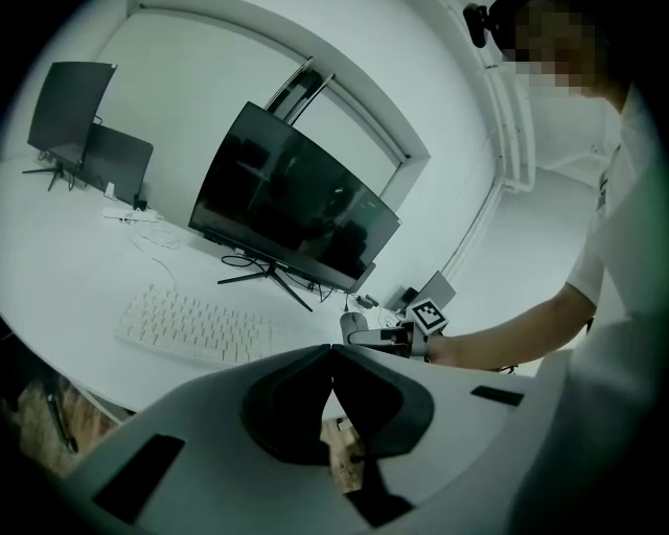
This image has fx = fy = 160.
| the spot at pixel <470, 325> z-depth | 1.244 m |
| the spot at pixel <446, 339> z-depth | 0.233 m |
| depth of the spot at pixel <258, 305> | 0.422 m |
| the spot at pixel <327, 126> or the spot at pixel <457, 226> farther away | the spot at pixel <457, 226> |
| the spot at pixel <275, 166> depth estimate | 0.340 m |
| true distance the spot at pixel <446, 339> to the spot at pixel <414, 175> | 0.936 m |
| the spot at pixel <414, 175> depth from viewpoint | 0.806 m |
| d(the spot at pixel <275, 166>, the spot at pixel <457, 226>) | 1.535 m |
